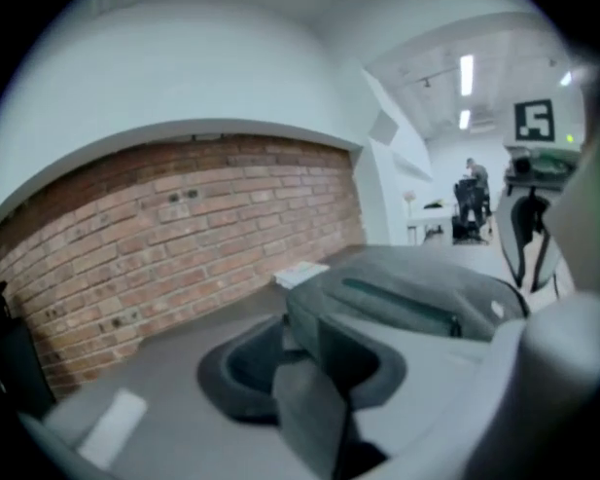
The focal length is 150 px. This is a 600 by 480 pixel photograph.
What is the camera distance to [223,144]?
510 mm

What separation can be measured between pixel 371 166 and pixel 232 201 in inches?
36.46

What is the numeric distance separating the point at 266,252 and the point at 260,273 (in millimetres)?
93

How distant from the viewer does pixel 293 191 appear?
0.71 meters

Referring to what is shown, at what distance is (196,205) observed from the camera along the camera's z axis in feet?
1.53

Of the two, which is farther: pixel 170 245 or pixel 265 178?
pixel 265 178

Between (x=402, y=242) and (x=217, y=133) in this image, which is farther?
(x=402, y=242)

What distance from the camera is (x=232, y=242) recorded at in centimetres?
54.5

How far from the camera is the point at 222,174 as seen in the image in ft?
1.70

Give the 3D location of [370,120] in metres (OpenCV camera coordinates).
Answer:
(0.477, -0.822, 0.787)

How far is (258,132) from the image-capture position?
0.55m

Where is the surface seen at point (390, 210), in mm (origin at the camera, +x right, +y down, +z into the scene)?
(650, -213, 951)

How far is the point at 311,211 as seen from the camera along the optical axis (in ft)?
2.56

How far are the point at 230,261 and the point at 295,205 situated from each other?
0.40 meters

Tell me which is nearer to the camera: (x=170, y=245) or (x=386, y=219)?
(x=170, y=245)

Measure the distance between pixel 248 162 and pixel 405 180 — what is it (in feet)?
7.06

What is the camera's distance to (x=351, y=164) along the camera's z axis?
1.02 m
